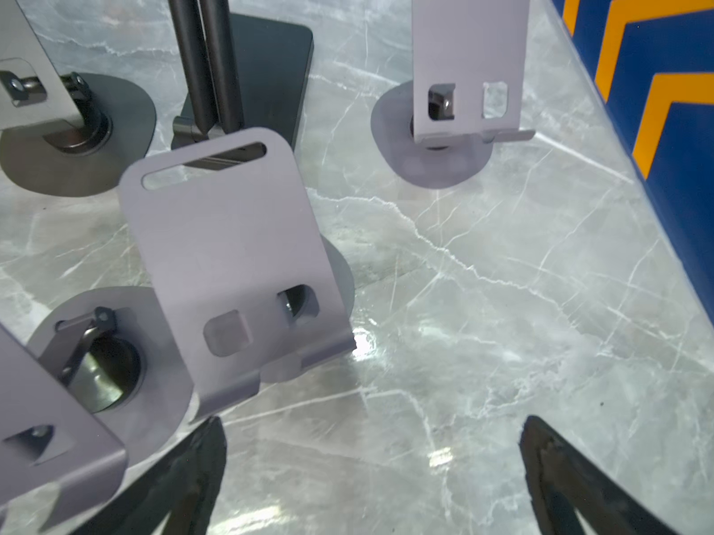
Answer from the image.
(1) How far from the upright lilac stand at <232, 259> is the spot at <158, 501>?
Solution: Around 6.5 cm, point to point.
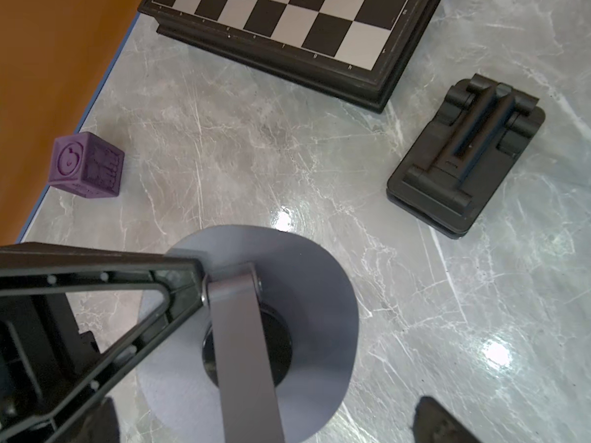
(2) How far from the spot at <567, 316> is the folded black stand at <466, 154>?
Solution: Around 12.7 cm, point to point.
